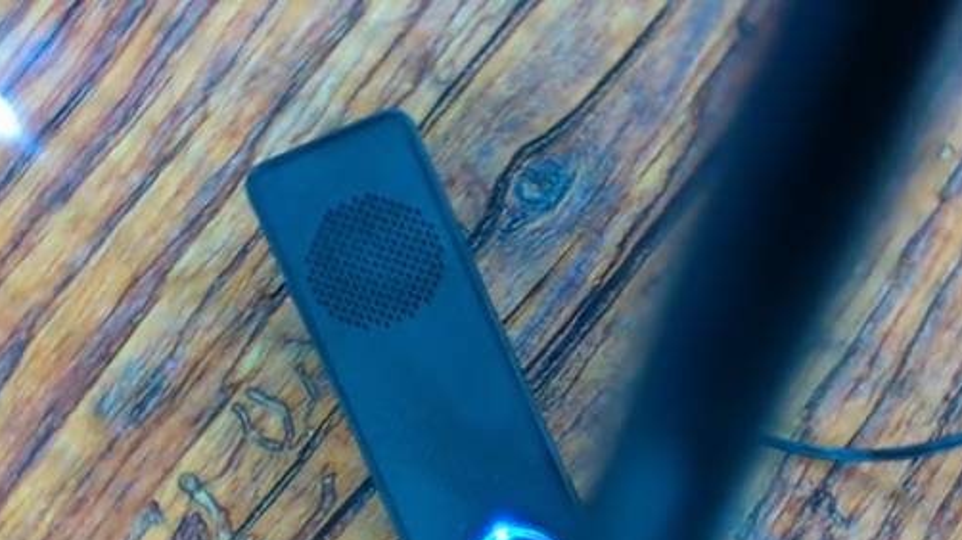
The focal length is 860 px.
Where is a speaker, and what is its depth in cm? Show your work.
Location: (349, 202)
Endpoints: (322, 139), (492, 531)
Size in the image = sqrt((492 - 322)**2 + (531 - 139)**2) = 427 px
True size ~ 13.8 cm
Depth = focal length * true size / size in the image = 860 * 13.8 / 427 = 27.8 cm
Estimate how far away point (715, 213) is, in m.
0.34
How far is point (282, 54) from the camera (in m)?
0.34
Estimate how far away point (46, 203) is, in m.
0.33
